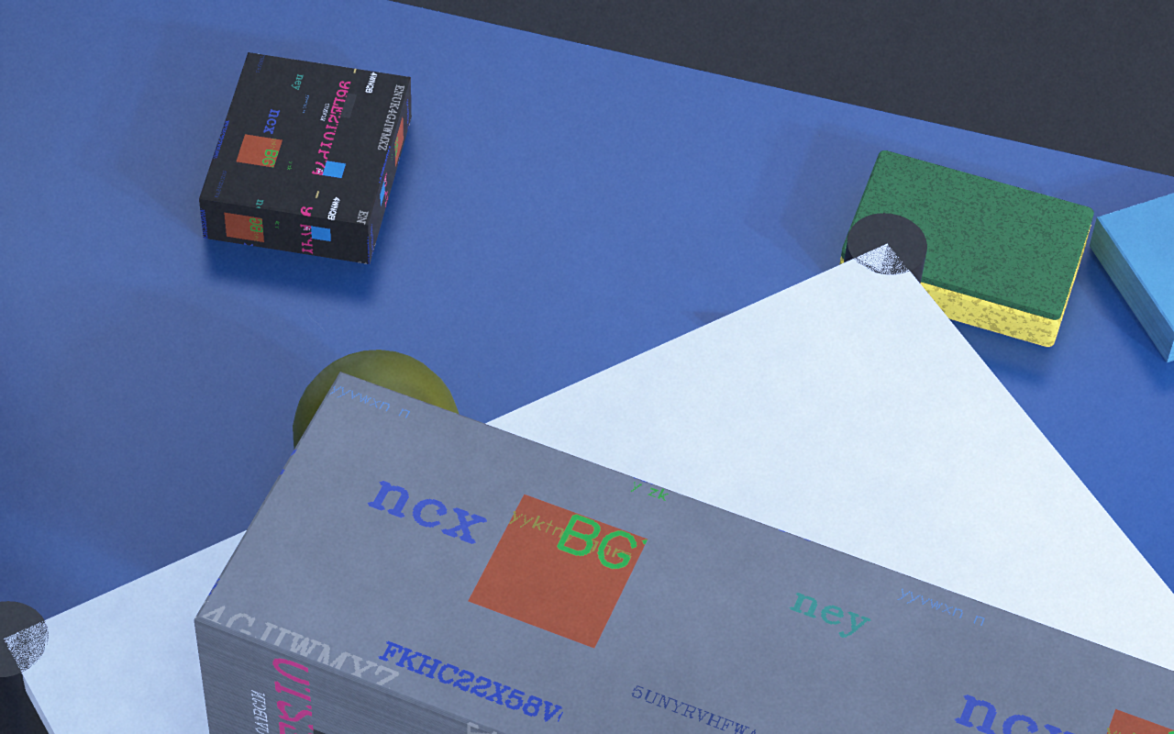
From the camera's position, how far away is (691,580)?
2.008 feet

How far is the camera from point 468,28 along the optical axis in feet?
4.447

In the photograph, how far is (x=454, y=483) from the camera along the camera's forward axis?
2.050ft

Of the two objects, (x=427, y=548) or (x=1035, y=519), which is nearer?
(x=427, y=548)

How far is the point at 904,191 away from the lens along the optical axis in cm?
127.2

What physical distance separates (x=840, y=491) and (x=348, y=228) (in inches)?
22.20

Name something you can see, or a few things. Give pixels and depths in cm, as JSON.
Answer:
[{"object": "sponge", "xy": [985, 244], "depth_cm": 125.5}]

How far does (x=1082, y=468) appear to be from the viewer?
1.218 meters

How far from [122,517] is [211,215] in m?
0.147

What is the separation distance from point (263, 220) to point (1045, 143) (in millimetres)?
1040

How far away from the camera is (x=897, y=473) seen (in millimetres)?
724

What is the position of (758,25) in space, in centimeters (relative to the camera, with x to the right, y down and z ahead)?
(12.9, -25.8, 224.2)

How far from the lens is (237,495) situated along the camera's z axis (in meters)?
1.196

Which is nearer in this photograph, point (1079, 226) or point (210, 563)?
point (210, 563)

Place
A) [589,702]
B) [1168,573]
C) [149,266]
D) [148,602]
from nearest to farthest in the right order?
1. [589,702]
2. [148,602]
3. [1168,573]
4. [149,266]

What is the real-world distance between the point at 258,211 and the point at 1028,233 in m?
0.326

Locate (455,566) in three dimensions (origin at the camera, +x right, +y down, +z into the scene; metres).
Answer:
(-0.027, 0.041, 0.612)

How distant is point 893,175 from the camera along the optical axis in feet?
4.189
